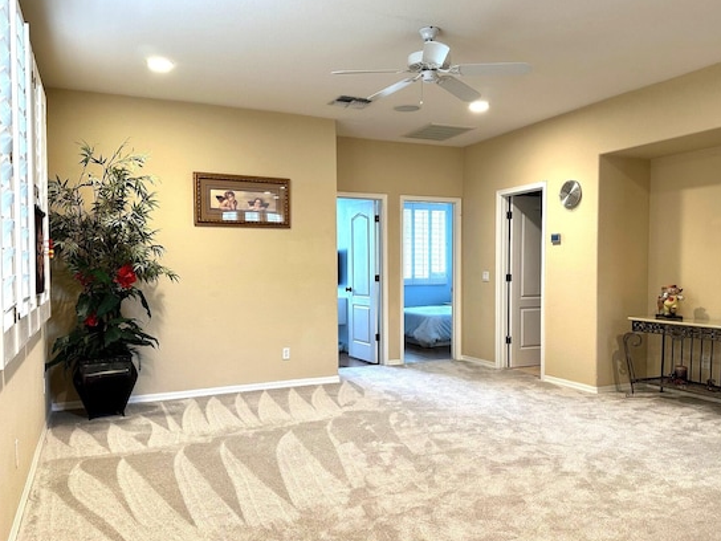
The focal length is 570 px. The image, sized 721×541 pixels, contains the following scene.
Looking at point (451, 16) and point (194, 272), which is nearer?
point (451, 16)

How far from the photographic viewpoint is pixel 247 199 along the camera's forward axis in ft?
17.9

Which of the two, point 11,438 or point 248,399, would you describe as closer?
point 11,438

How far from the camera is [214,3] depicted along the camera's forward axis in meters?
3.32

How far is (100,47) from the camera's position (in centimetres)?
397

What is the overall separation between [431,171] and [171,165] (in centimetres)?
325

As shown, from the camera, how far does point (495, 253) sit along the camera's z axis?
264 inches

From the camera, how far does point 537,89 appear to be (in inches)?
191

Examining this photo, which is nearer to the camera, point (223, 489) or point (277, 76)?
point (223, 489)

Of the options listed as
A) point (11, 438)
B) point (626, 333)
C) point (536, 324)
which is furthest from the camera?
point (536, 324)

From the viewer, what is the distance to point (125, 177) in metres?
4.65

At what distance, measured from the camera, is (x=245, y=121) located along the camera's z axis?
547 centimetres

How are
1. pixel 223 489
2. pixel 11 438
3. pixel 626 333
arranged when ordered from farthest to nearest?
pixel 626 333
pixel 223 489
pixel 11 438

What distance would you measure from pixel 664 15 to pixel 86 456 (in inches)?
177

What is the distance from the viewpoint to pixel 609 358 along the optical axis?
531 cm

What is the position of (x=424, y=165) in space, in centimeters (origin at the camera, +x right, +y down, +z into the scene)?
(81, -131, 708)

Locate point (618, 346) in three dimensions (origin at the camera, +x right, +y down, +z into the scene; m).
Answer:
(2.48, 0.73, 5.36)

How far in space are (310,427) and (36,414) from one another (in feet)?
5.87

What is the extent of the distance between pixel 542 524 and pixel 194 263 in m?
3.79

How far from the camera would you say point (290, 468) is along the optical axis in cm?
333

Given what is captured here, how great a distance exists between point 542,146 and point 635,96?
46.2 inches

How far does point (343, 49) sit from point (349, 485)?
286 centimetres

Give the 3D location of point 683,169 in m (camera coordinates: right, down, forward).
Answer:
(3.00, -0.94, 5.21)
